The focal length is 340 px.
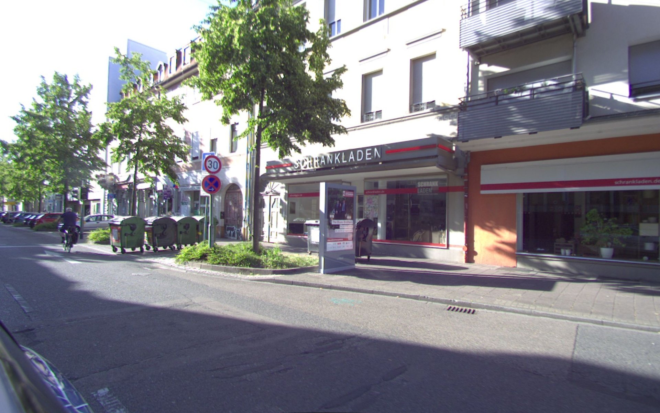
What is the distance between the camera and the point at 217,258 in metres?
10.1

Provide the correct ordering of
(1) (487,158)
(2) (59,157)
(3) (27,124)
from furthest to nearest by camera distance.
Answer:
1. (3) (27,124)
2. (2) (59,157)
3. (1) (487,158)

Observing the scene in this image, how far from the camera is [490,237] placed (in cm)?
1114

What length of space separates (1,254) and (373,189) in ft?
45.4

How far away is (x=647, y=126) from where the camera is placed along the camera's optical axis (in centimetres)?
824

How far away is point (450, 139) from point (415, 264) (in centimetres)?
453

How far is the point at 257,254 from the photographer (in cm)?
1157

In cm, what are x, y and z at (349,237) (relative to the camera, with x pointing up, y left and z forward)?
(-91, -73, 1007)

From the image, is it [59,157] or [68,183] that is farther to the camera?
[68,183]

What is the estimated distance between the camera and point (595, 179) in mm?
9297

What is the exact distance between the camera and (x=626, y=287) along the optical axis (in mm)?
7948

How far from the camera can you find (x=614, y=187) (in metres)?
9.03

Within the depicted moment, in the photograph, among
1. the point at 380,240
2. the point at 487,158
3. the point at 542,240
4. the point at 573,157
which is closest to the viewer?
the point at 573,157

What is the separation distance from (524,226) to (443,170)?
9.89 ft

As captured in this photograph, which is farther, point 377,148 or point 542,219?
point 542,219

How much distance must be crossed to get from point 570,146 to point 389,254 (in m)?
6.84

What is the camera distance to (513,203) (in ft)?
35.2

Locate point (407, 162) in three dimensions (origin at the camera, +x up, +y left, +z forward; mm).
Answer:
(1386, -2770, 11507)

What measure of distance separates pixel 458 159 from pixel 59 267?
12.6 m

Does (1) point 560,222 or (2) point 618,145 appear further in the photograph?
(1) point 560,222

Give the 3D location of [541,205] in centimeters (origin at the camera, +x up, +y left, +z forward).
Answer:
(-1, -974, 1538)

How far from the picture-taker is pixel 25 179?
35.5 m

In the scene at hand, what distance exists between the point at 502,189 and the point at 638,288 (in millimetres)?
4121
